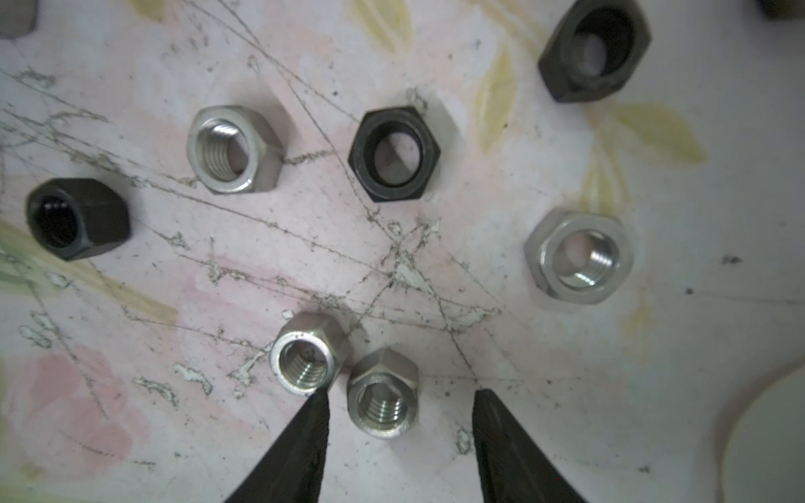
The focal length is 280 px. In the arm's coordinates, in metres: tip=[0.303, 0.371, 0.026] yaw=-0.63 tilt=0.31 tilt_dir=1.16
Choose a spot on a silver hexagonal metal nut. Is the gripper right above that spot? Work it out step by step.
Silver hexagonal metal nut: at (382, 394)
Spot straight below the gripper: (400, 408)
Offset right in the picture ≈ -0.007 m
Offset up in the picture ≈ 0.001 m
Picture right, in the arm's axes = (cos(yaw), sin(yaw)) = (cos(-0.63), sin(-0.63)) = (0.808, -0.589)
Picture up, in the arm's axes = (-sin(yaw), cos(yaw)) = (0.589, 0.808)
Move = offset right * picture right + offset up * picture up = -0.007 * (0.808, -0.589) + 0.001 * (0.589, 0.808) = (-0.005, 0.005) m
Goal = tip + move = (0.303, 0.371) + (-0.005, 0.005) = (0.298, 0.376) m
Distance to move = sqrt((-0.005)^2 + 0.005^2) = 0.007 m
Lined up (within 0.02 m)? 0.007 < 0.02, so yes
